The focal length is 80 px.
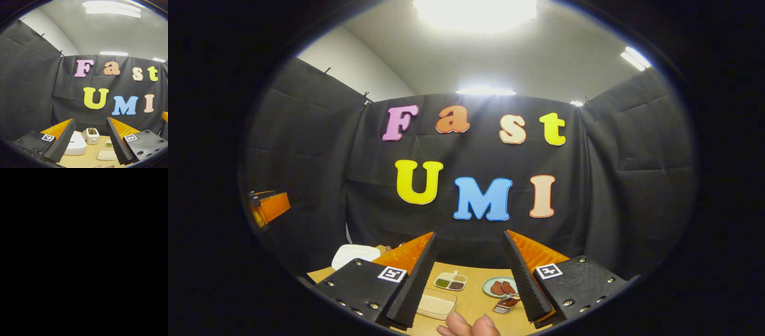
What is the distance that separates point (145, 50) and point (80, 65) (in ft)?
8.781

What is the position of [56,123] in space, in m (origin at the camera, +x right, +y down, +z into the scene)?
(-0.466, 0.722, 0.980)

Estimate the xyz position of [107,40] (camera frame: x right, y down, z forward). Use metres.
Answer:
(0.753, -1.692, 2.048)

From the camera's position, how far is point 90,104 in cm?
91.5

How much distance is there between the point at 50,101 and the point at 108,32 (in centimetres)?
251.9

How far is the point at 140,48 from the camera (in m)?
1.840

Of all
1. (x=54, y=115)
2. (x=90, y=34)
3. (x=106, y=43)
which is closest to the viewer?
(x=54, y=115)

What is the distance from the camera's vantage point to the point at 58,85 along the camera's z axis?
3.757ft

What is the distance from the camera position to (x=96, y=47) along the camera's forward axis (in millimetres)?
2546

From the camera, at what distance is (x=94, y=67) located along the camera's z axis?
104.2 cm

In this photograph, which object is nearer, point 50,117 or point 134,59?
point 134,59

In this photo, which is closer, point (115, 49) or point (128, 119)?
point (128, 119)

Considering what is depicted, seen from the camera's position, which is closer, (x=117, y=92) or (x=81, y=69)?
(x=117, y=92)

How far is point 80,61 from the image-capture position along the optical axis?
1143 mm

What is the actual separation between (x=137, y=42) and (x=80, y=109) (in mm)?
2786

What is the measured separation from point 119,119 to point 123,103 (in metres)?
0.241

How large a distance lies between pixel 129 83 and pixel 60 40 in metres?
2.338

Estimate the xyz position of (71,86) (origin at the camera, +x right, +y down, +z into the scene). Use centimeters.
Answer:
(-18.4, 3.3, 107.8)

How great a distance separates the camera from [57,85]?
3.794 feet

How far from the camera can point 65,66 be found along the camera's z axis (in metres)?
1.220

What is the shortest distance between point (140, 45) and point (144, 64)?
5.946 ft

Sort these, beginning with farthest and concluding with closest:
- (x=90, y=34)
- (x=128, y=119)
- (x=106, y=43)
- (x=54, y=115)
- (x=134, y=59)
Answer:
(x=106, y=43)
(x=90, y=34)
(x=54, y=115)
(x=134, y=59)
(x=128, y=119)

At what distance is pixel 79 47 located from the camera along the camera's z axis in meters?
2.761
